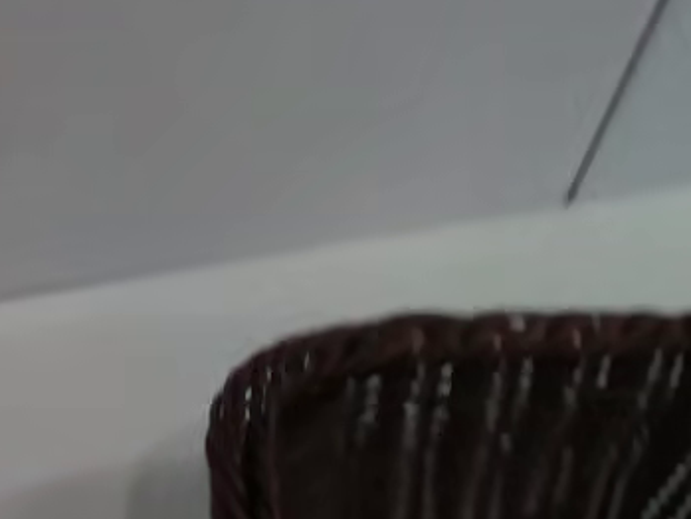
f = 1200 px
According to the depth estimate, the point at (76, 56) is 37.7 cm from the camera.
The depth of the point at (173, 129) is 42.4 cm.
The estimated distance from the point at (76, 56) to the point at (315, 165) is 12.3 cm.
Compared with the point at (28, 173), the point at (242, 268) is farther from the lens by 9.0 cm.
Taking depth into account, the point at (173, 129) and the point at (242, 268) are 9.7 cm apart.
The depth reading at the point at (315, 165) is 47.2 cm.
